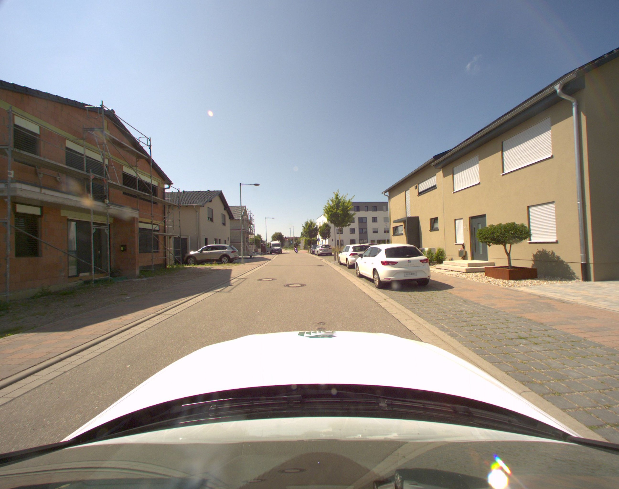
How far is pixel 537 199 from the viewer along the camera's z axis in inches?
331

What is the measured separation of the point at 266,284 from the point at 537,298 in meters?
8.05

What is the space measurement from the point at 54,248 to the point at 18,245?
3.45 ft

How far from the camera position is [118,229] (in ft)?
36.7

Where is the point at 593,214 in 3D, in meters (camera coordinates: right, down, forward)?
(8.35, -0.84, 6.92)

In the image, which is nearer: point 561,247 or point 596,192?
point 596,192

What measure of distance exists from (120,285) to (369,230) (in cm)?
5704

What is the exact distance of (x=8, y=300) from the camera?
7.01 metres

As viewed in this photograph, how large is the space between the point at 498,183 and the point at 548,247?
333 cm

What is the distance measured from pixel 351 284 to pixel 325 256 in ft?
67.7

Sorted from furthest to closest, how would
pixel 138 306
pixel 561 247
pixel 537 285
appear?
pixel 561 247
pixel 537 285
pixel 138 306

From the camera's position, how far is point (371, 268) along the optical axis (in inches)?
326

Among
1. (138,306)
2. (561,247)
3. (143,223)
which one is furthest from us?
(143,223)

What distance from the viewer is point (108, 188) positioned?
1105cm

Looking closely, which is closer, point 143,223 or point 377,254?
point 377,254

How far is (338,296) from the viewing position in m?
6.73

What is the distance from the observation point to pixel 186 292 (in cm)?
742

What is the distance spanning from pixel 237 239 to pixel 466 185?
3291 cm

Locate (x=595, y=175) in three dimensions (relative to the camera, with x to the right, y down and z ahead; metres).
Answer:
(8.46, -2.00, 6.95)

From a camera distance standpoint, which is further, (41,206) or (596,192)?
(41,206)

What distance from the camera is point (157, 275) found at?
12113mm

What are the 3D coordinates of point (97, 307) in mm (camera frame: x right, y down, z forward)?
(-5600, 1638, 5983)

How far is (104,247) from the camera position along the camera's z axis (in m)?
11.1
